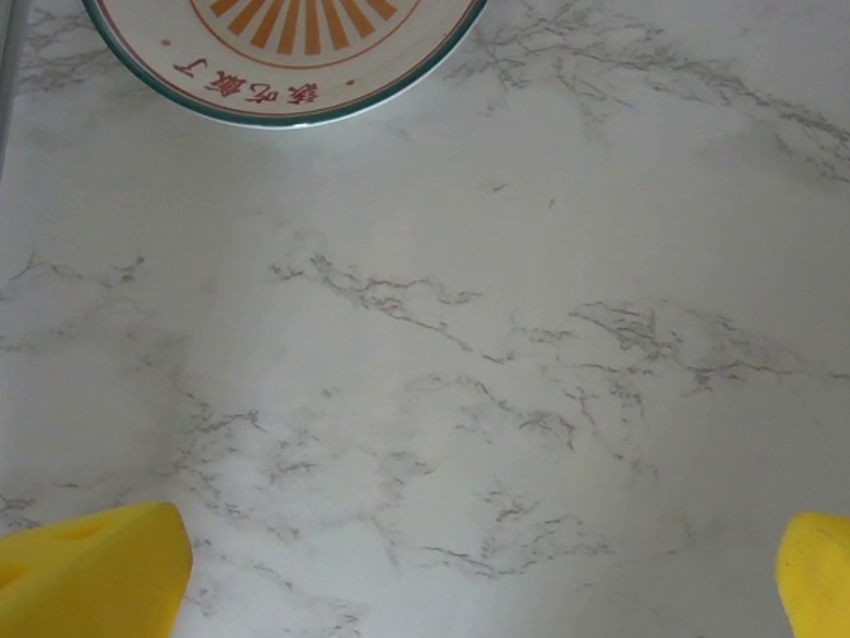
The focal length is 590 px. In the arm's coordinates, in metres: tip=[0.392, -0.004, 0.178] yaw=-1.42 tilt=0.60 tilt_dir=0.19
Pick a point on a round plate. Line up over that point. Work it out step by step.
Round plate: at (258, 63)
Going straight down, the gripper lands at: (493, 455)
Error right in the image ≈ -0.110 m
Error up in the image ≈ 0.179 m
Image right, in the arm's axes = (cos(yaw), sin(yaw)) = (cos(-1.42), sin(-1.42)) = (0.150, -0.989)
Image up, in the arm's axes = (-sin(yaw), cos(yaw)) = (0.989, 0.150)
Move = error right × image right + error up × image up = -0.110 × (0.150, -0.989) + 0.179 × (0.989, 0.150) = (0.161, 0.136) m
Target = tip + move = (0.392, -0.004) + (0.161, 0.136) = (0.553, 0.132) m
Distance to move = √(0.161² + 0.136²) = 0.211 m
Lined up before moving (within 0.02 m)? 0.211 ≥ 0.02, so no
